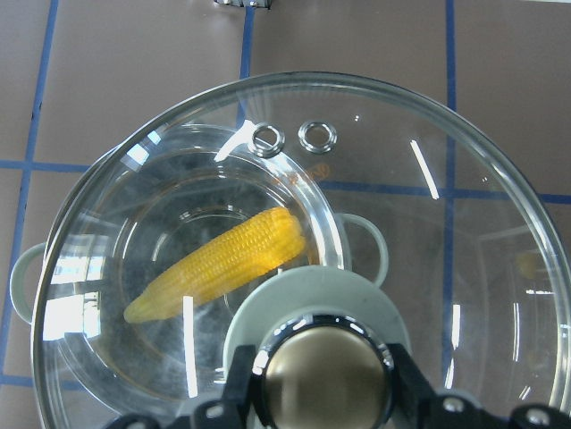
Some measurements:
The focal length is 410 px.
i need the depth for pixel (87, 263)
About 0.206 m

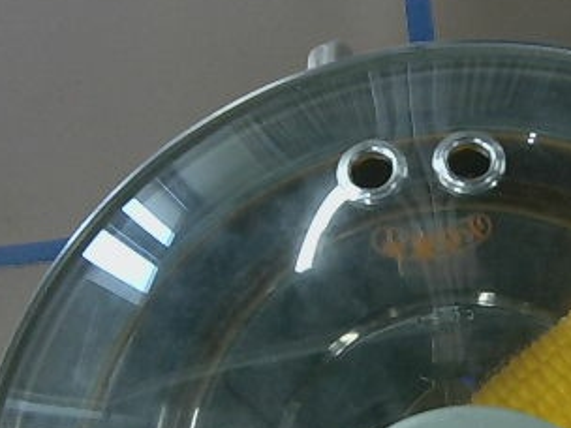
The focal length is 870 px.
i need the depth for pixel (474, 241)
About 0.266 m

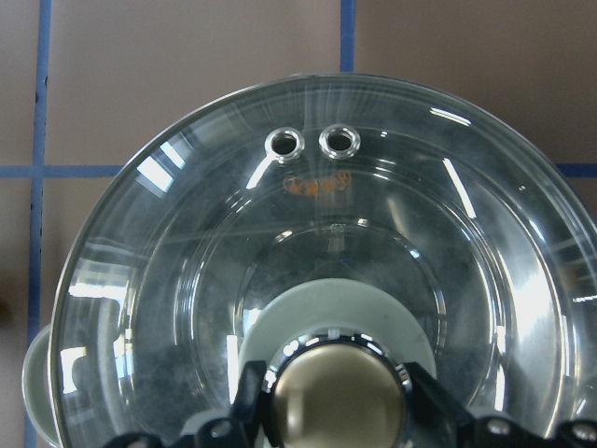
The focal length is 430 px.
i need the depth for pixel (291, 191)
About 0.223 m

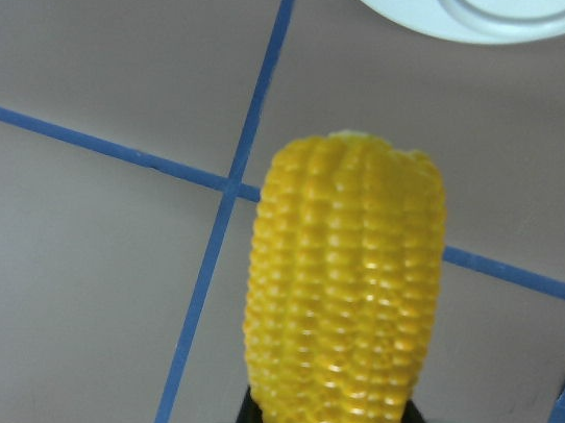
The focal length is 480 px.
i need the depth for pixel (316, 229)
About 0.113 m

